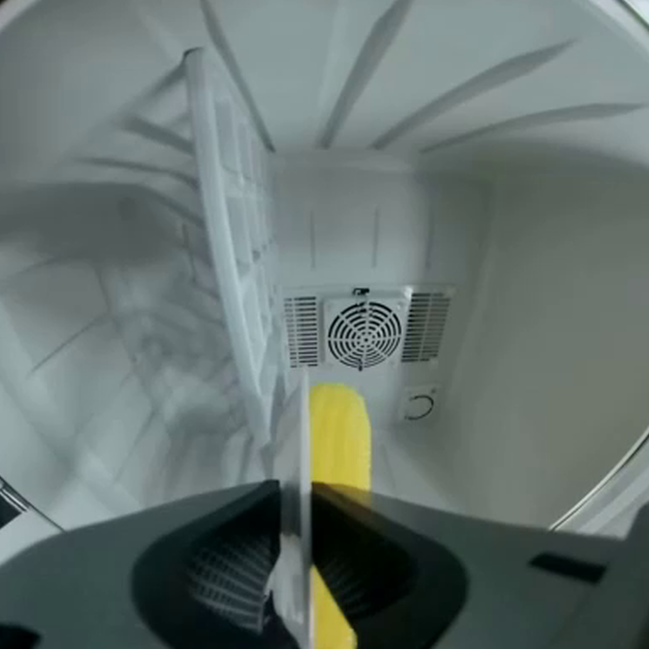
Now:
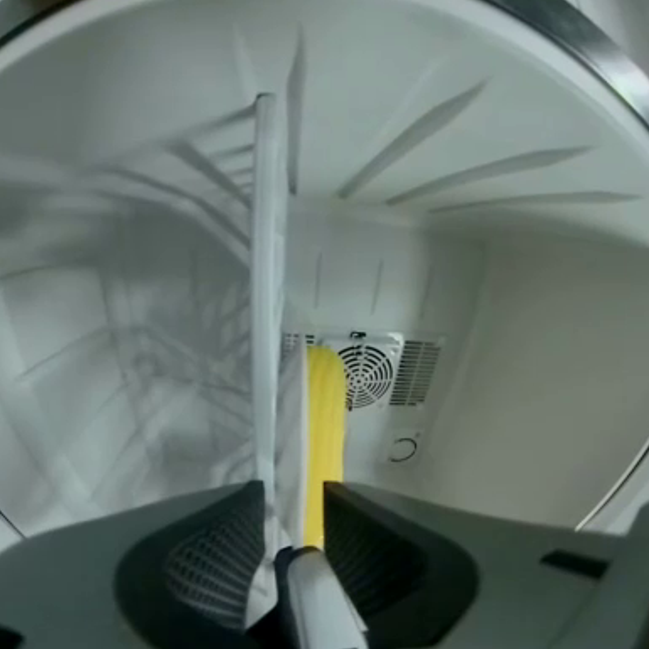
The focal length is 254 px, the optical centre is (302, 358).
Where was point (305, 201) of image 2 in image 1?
[287, 157]
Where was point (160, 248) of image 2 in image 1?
[149, 229]
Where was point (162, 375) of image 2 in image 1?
[171, 354]
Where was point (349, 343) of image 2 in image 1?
[352, 300]
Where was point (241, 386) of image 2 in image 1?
hidden
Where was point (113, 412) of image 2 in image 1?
[127, 395]
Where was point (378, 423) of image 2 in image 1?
[391, 381]
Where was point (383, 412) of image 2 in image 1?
[395, 369]
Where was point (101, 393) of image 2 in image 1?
[113, 379]
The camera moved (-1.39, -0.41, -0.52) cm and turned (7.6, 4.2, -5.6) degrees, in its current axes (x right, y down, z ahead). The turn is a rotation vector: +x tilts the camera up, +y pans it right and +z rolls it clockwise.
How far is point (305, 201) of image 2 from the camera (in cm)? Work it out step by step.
In image 1: (287, 157)
Lens distortion: too large to triangulate
Estimated depth ≈ 20.1 cm
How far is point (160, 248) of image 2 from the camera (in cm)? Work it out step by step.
In image 1: (149, 229)
Lens distortion: too large to triangulate
Estimated depth ≈ 22.0 cm
